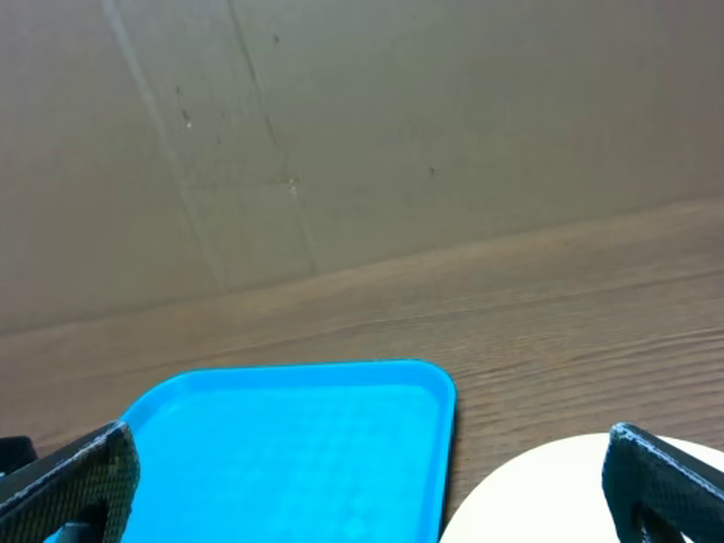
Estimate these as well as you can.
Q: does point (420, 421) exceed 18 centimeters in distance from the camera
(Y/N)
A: Y.
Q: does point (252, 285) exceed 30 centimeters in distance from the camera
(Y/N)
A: Y.
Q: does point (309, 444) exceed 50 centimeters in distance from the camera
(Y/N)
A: N.
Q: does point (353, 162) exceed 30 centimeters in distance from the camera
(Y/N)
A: Y.
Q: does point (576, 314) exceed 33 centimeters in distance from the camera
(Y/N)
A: Y.
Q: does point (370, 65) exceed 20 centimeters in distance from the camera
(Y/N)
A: Y.
